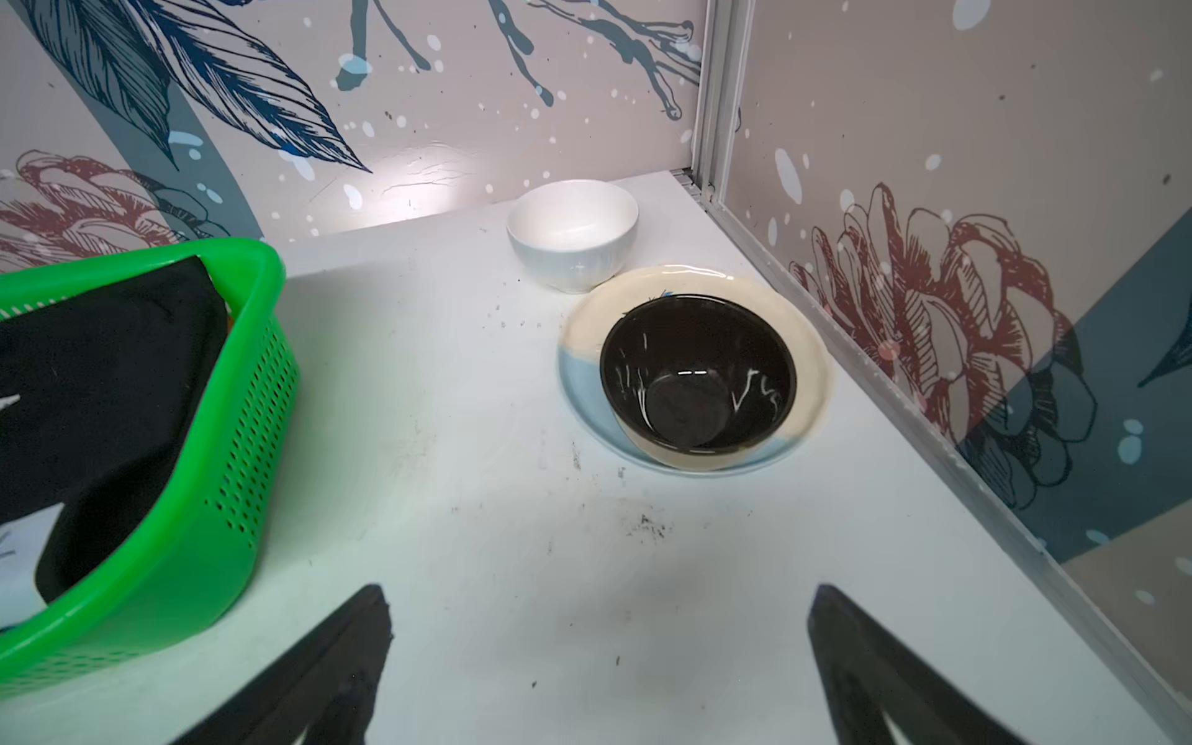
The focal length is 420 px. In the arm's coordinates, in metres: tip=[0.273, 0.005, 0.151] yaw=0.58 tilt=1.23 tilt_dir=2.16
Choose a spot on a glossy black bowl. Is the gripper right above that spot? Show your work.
Glossy black bowl: at (695, 370)
Going straight down, the gripper lands at: (606, 708)
Error right in the image: about 0.065 m
Error up in the image: about 0.175 m
Image right, in the arm's axes = (cos(yaw), sin(yaw)) = (cos(0.58), sin(0.58)) = (0.836, 0.548)
Image up, in the arm's axes = (-sin(yaw), cos(yaw)) = (-0.548, 0.836)
Move = error right * image right + error up * image up = 0.065 * (0.836, 0.548) + 0.175 * (-0.548, 0.836) = (-0.042, 0.182) m
Goal = tip + move = (0.273, 0.005) + (-0.042, 0.182) = (0.231, 0.187) m
Length of the move = sqrt((-0.042)^2 + 0.182^2) = 0.187 m
Lined up (within 0.02 m)? 0.187 >= 0.02, so no
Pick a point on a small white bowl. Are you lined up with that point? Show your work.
Small white bowl: at (571, 234)
Going straight down, the gripper lands at: (606, 708)
Error right in the image: about -0.032 m
Error up in the image: about 0.368 m
Image right, in the arm's axes = (cos(yaw), sin(yaw)) = (cos(0.58), sin(0.58)) = (0.836, 0.548)
Image up, in the arm's axes = (-sin(yaw), cos(yaw)) = (-0.548, 0.836)
Move = error right * image right + error up * image up = -0.032 * (0.836, 0.548) + 0.368 * (-0.548, 0.836) = (-0.228, 0.290) m
Goal = tip + move = (0.273, 0.005) + (-0.228, 0.290) = (0.045, 0.295) m
Length of the move = sqrt((-0.228)^2 + 0.290^2) = 0.369 m
Lined up (within 0.02 m)? 0.369 >= 0.02, so no
